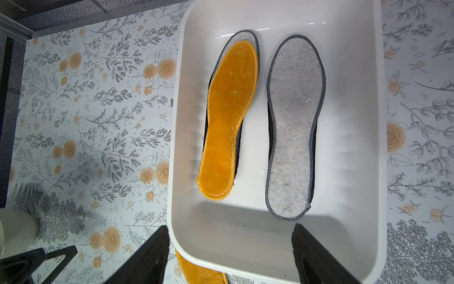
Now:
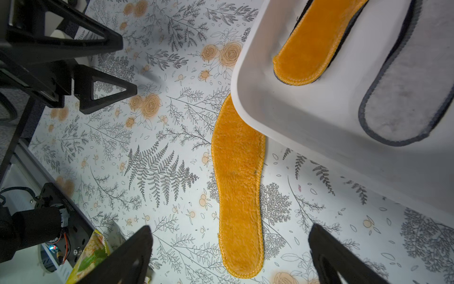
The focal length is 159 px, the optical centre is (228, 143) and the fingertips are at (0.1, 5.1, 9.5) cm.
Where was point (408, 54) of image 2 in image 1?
[278, 155]
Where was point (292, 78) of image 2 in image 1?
[214, 195]
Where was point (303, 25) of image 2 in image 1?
[208, 150]
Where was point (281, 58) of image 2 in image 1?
[201, 179]
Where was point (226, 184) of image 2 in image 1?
out of view
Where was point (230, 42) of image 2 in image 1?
[161, 162]
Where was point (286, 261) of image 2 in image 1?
out of view
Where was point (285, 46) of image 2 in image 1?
[201, 169]
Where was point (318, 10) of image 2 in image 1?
[213, 138]
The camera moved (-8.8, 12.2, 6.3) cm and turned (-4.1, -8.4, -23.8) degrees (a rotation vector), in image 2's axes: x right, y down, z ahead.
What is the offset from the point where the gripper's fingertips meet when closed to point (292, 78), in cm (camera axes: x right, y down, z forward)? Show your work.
Same point in image 1: (214, 195)
Lens distortion: small, but non-square pixels can throw off triangulation
Depth ≈ 18.7 cm
Right of the camera ≈ 7.4 cm
Down from the camera ≈ -7.1 cm
Offset = (right, down, depth) - fingertips = (7.4, -7.1, 18.7) - (0.1, 5.1, 9.5) = (7.3, -12.2, 9.2) cm
Between the fingers? no
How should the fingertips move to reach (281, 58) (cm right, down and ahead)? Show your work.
Same point in image 1: (201, 179)
Lens distortion: small, but non-square pixels can throw off triangulation
Depth ≈ 19.5 cm
Right of the camera ≈ 6.4 cm
Down from the camera ≈ -9.7 cm
Offset = (right, down, depth) - fingertips = (6.4, -9.7, 19.5) - (0.1, 5.1, 9.5) = (6.3, -14.8, 10.0) cm
Between the fingers? no
